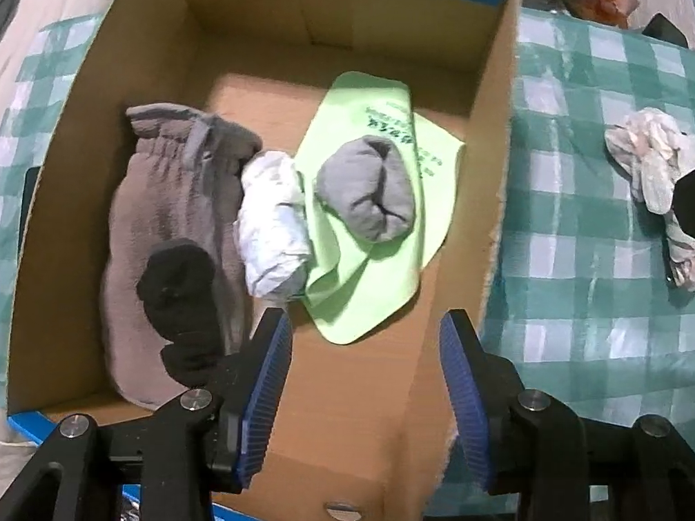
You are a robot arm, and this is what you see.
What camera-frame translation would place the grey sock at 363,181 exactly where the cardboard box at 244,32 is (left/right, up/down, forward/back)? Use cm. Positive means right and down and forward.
[-9.2, -12.2, 6.5]
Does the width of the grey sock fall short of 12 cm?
yes
